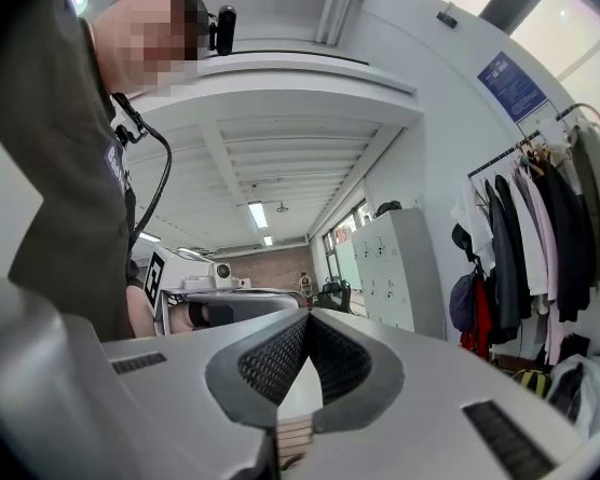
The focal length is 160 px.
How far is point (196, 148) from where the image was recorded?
150.3 cm

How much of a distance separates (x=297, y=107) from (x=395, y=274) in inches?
65.20

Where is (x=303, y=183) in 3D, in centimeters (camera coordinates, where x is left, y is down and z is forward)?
(-5.8, -95.9, 268.1)

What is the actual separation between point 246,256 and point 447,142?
5.788 m

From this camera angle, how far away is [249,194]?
271.2 centimetres

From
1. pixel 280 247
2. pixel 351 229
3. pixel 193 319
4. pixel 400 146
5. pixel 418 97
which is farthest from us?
pixel 280 247

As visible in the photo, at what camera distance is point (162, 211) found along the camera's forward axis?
2.587 m

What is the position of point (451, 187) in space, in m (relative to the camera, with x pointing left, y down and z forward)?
(-1.259, -0.430, 0.994)

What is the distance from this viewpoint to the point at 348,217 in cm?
374.9

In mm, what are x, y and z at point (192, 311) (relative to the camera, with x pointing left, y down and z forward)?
(98, 65, 130)

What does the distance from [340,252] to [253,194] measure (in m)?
2.845

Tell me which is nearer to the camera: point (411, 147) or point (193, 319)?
point (193, 319)

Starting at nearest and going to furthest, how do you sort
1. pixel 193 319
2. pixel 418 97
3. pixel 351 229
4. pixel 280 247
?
pixel 193 319
pixel 418 97
pixel 351 229
pixel 280 247

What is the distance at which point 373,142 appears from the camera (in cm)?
172.6

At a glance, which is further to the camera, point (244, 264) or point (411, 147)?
point (244, 264)

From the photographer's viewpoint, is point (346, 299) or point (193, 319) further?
point (346, 299)

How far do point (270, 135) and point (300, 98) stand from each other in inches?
27.43

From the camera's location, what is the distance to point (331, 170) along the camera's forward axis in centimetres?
240.7

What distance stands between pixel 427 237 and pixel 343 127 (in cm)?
149.5

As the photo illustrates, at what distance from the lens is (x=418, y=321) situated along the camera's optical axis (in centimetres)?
116.2

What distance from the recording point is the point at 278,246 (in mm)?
5347

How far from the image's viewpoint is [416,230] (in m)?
1.311

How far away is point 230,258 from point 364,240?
16.259 feet
